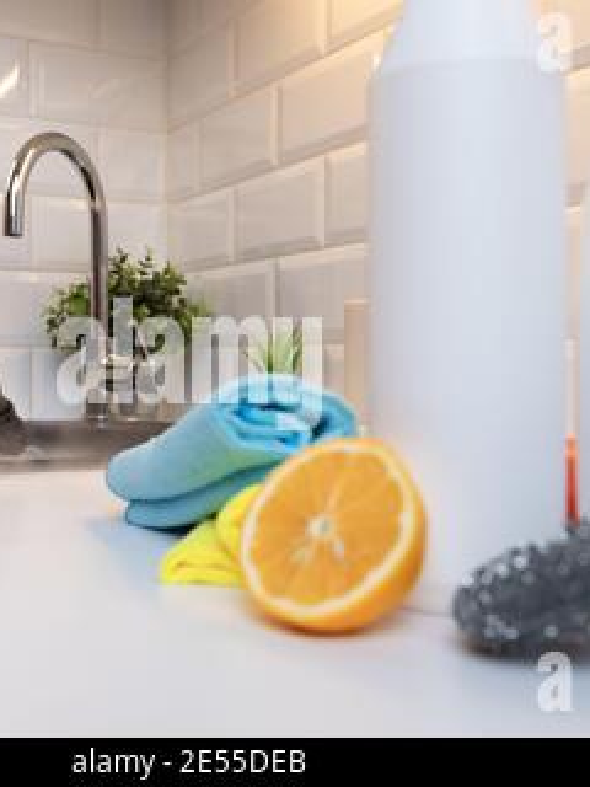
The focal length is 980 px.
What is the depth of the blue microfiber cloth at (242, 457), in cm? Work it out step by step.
Edge pixels: (124, 518), (340, 397)
Real size ≈ 11.8 cm
Size in the image = √((340 − 124)² + (518 − 397)²) = 248 px
Depth = focal length × real size ÷ size in the image = 980 × 11.8 ÷ 248 = 46.6 cm
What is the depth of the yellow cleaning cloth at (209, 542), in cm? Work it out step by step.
Edge pixels: (239, 492), (239, 589)
Real size ≈ 4.3 cm
Size in the image = 589 − 492 = 97 px
Depth = focal length × real size ÷ size in the image = 980 × 4.3 ÷ 97 = 43.4 cm
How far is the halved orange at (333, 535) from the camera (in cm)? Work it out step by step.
Edge pixels: (337, 438), (337, 634)
Real size ≈ 7.0 cm
Size in the image = 634 − 438 = 196 px
Depth = focal length × real size ÷ size in the image = 980 × 7.0 ÷ 196 = 35.0 cm
